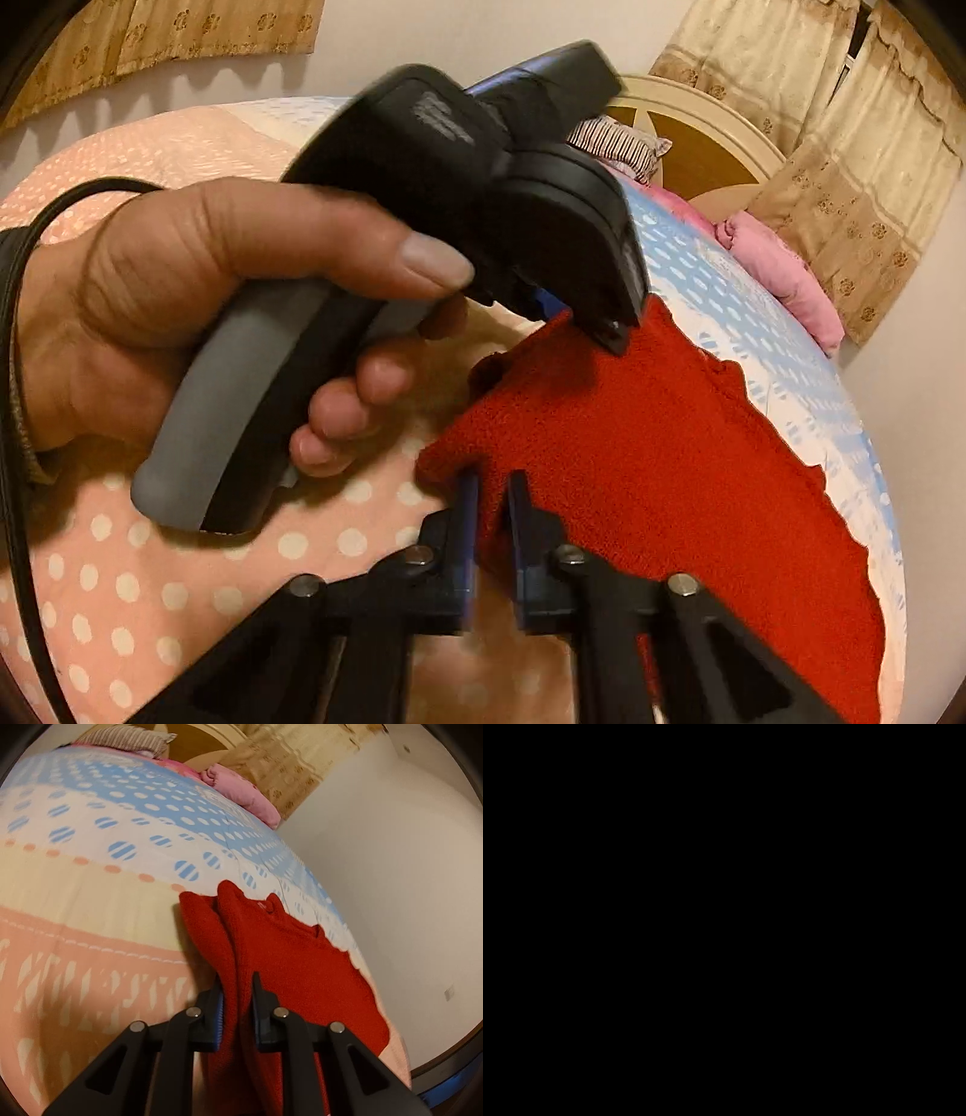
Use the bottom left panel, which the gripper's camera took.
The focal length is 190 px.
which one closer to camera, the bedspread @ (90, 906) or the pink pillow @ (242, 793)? The bedspread.
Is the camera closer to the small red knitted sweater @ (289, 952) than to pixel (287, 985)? No.
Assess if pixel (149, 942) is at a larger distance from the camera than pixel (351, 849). No.
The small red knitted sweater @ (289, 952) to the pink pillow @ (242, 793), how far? Approximately 1.04 m.
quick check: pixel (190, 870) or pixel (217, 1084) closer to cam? Pixel (217, 1084).
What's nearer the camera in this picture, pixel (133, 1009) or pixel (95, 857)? Pixel (133, 1009).
